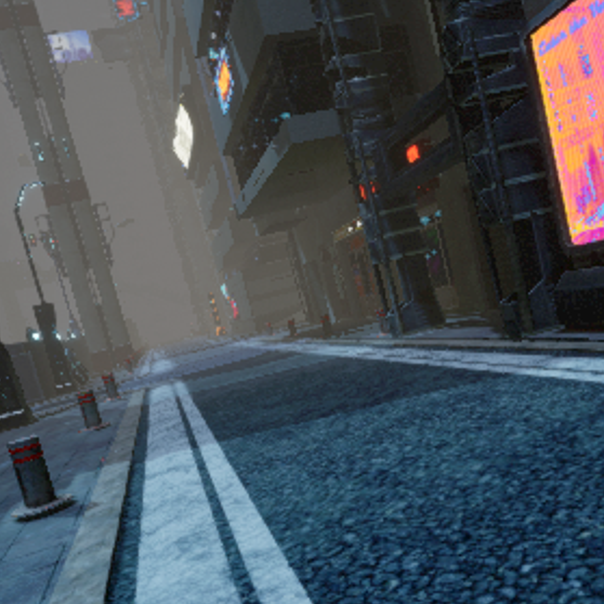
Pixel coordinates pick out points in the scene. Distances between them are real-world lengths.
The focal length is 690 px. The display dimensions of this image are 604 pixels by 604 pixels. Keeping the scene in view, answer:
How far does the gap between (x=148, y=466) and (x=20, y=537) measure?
176 centimetres

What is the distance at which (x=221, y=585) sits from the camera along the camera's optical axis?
2980mm

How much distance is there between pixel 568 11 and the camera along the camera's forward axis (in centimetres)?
751

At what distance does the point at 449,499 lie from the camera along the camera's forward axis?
3.34 meters

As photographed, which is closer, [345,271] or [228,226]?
[345,271]

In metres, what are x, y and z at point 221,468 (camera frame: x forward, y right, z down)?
(5.44, -0.62, 1.34)

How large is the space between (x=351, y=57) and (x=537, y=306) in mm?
6557

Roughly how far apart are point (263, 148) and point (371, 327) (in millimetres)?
5229

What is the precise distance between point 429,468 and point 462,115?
605 cm

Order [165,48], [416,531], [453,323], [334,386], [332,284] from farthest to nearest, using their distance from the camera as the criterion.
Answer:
[165,48] > [332,284] > [453,323] > [334,386] > [416,531]

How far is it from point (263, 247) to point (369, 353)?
28590mm

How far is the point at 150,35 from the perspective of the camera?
70.4 metres

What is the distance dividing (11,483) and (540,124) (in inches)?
274

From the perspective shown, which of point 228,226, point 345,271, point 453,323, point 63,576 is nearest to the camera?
point 63,576

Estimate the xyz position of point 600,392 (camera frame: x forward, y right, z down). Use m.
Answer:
(4.74, 2.13, 0.66)

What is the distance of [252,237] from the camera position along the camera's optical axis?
129 feet

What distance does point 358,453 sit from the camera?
4.79 metres

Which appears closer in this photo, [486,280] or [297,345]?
[486,280]

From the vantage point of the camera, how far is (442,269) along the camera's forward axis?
53.9 feet

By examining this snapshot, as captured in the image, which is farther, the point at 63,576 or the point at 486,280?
the point at 486,280

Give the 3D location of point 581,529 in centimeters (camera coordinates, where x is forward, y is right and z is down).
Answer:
(259, 111, 90)

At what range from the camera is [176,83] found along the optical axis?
47208 millimetres

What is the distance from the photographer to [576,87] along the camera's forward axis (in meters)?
9.81
